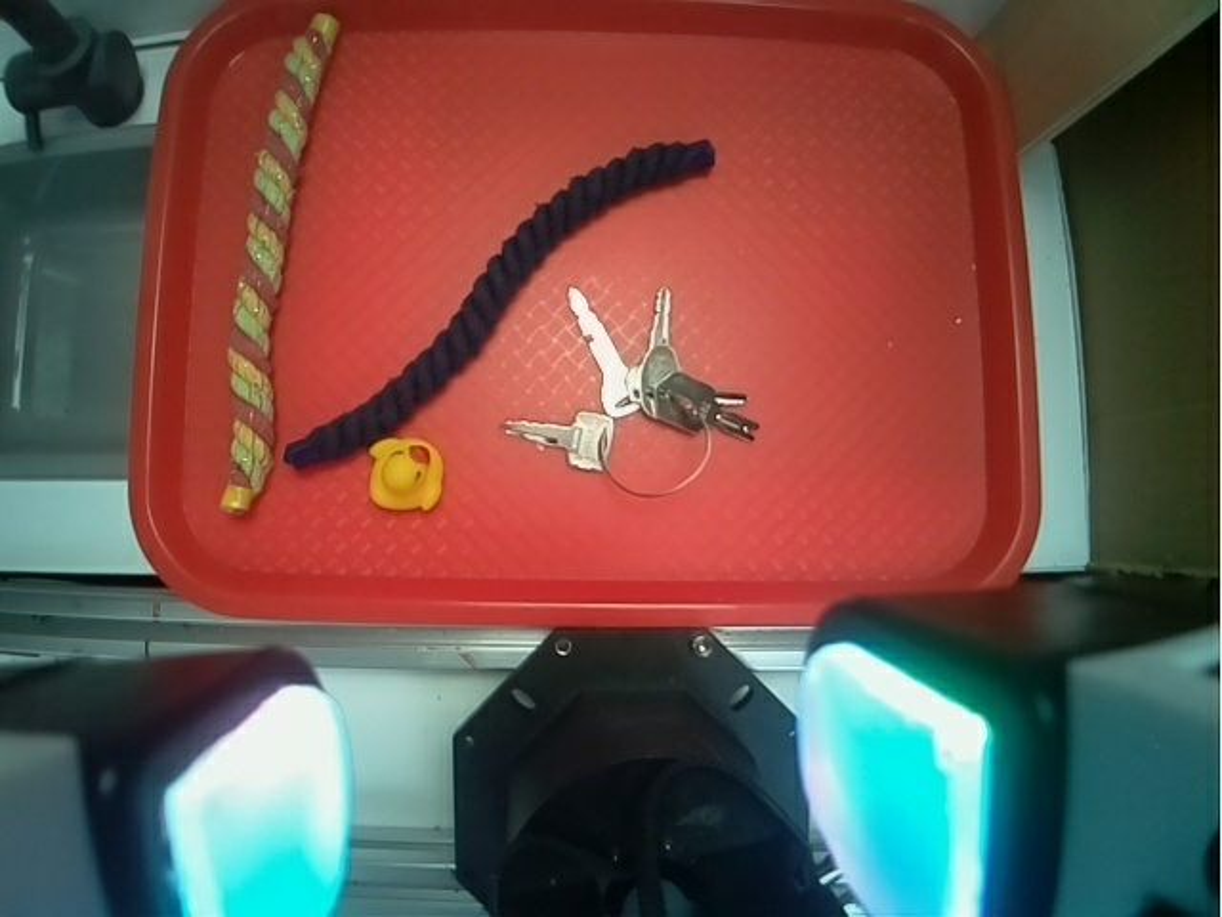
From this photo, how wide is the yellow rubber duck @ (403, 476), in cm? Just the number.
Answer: 3.1
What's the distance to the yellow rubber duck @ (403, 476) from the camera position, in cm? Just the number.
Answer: 26.6
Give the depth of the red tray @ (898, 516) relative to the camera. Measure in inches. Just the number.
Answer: 11.1
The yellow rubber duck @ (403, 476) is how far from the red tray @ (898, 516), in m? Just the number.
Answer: 0.221
